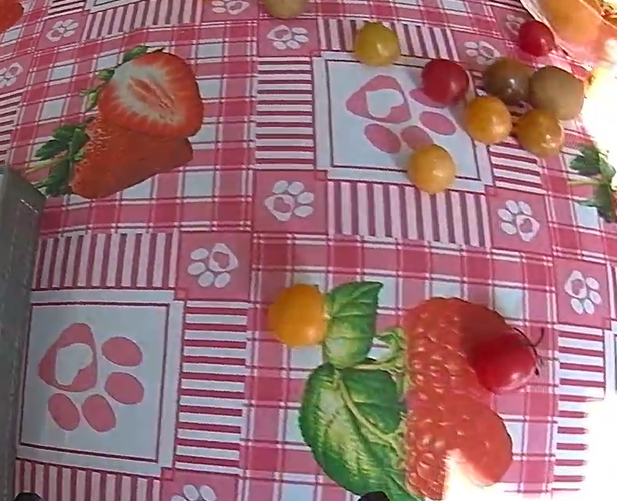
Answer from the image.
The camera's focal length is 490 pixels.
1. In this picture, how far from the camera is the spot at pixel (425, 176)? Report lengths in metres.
0.185 metres.
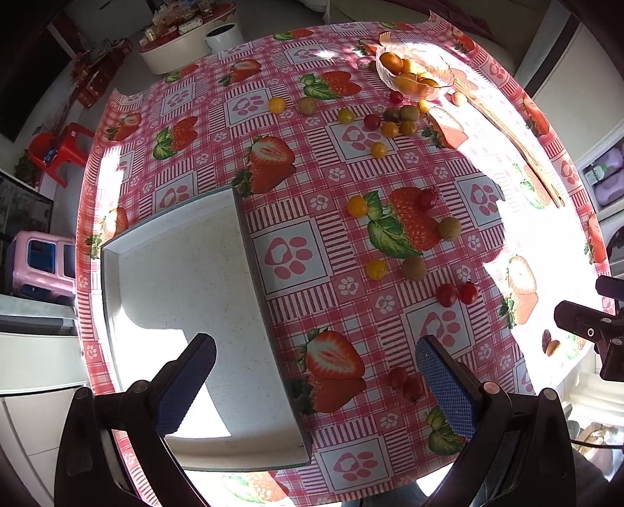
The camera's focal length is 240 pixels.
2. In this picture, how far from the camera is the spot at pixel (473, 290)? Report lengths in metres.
0.203 metres.
